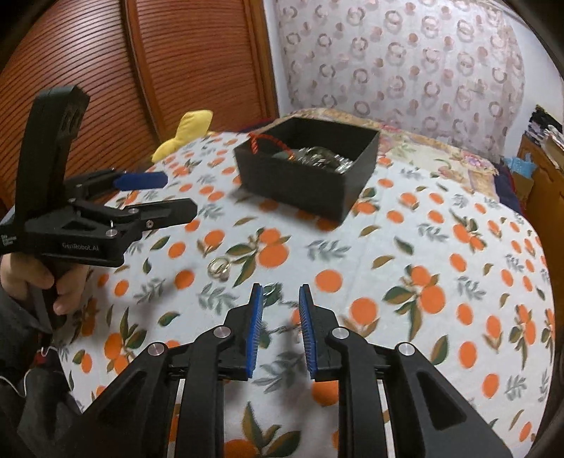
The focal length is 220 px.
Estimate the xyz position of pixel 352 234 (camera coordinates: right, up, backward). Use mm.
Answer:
(65, 3, -192)

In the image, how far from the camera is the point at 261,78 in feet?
3.405

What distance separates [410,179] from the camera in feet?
0.796

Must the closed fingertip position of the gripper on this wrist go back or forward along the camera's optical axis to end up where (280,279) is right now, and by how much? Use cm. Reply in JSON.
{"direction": "forward", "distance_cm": 4.0}

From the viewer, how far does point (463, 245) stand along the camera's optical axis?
0.163 m

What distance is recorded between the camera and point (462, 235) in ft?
0.561

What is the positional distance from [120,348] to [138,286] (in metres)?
0.066

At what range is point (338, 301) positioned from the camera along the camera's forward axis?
0.150m

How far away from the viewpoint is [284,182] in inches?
8.14

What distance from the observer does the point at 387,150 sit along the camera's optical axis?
0.883 meters

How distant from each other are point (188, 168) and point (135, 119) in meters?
0.625

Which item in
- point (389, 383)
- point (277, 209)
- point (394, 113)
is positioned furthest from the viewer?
point (394, 113)

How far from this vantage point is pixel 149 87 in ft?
1.879

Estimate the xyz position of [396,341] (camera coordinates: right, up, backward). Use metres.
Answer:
(0.080, -0.071, -0.122)

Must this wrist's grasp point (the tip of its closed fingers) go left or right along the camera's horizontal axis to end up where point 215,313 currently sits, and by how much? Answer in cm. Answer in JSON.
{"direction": "left", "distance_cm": 5.1}

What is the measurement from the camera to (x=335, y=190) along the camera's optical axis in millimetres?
177

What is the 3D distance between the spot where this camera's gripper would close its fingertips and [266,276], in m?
0.046

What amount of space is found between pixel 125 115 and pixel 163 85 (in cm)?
19.5

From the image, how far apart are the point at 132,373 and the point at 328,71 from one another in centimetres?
221.8

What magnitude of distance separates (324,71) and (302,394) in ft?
7.270

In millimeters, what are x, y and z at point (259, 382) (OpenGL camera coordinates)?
(-13, -93, -117)

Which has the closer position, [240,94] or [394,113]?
[240,94]

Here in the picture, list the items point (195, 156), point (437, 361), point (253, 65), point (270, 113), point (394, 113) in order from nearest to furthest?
point (437, 361) → point (195, 156) → point (253, 65) → point (270, 113) → point (394, 113)

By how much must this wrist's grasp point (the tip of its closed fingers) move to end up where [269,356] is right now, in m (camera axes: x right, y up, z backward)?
(-0.009, -0.042, 0.000)

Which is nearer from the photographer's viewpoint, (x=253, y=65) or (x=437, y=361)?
(x=437, y=361)

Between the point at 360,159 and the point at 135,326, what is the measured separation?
0.252m

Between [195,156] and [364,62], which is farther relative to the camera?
[364,62]
